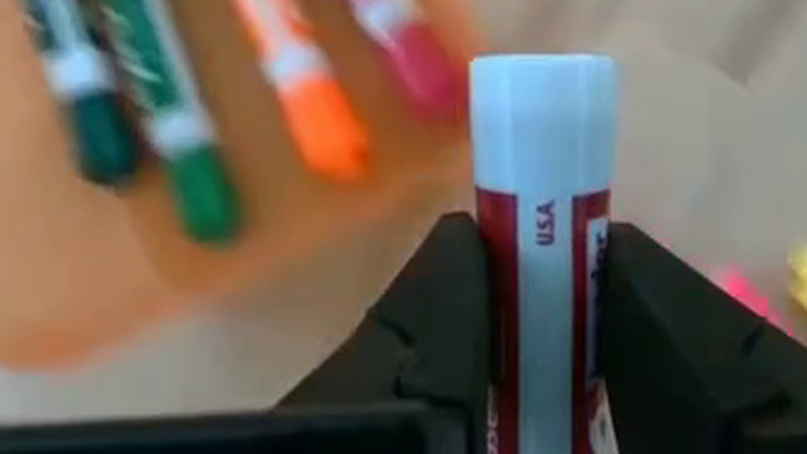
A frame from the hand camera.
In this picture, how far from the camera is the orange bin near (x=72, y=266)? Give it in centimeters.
Maybe 23.7 centimeters.
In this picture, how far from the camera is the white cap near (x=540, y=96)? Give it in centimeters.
Maybe 9.5 centimeters.
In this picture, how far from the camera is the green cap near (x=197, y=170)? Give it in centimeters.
Maybe 22.1 centimeters.
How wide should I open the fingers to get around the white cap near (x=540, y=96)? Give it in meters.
My estimate is 0.018 meters.
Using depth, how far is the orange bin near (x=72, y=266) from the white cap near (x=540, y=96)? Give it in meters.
Roughly 0.198 meters in a straight line.
